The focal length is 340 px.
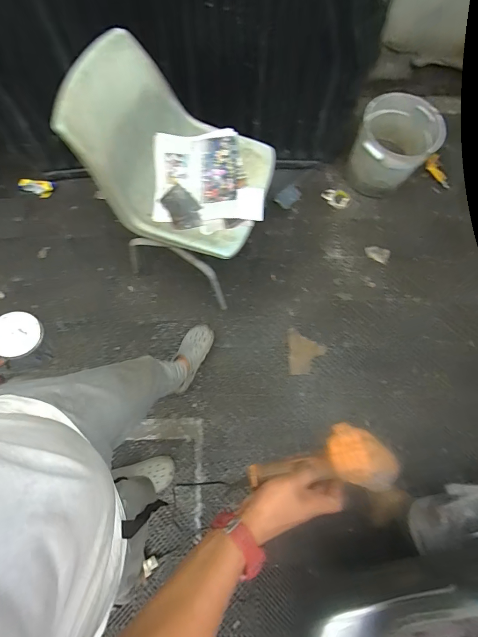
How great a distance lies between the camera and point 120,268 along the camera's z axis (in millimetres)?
1472

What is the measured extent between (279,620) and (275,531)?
3.535ft

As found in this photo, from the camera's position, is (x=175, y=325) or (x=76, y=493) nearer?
(x=76, y=493)

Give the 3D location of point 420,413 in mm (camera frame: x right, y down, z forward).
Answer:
(715, 374, 1326)

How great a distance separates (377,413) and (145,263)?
1144 millimetres

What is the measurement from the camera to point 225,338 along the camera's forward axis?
4.594 feet

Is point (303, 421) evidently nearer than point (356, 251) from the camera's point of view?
Yes

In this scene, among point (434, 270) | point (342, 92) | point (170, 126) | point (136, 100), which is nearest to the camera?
point (136, 100)

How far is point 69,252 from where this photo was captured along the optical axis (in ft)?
4.87

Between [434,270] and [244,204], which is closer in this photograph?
[244,204]

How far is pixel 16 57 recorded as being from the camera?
1.17m

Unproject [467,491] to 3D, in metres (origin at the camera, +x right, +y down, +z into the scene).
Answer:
(0.748, 0.567, 1.104)

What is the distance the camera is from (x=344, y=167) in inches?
64.44

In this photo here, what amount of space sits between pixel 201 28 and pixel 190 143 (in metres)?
0.44

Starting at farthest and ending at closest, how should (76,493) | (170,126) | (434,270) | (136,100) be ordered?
(434,270), (170,126), (136,100), (76,493)

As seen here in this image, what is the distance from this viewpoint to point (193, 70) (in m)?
1.36

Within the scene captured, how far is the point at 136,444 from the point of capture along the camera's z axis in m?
1.29

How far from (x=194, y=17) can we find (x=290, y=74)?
0.38m

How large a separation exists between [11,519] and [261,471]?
32.3 cm

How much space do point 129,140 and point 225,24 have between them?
0.58 m

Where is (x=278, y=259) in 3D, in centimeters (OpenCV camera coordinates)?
(17.8, -26.1, 149.8)

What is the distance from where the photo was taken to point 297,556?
122.1 centimetres

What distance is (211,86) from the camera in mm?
1389
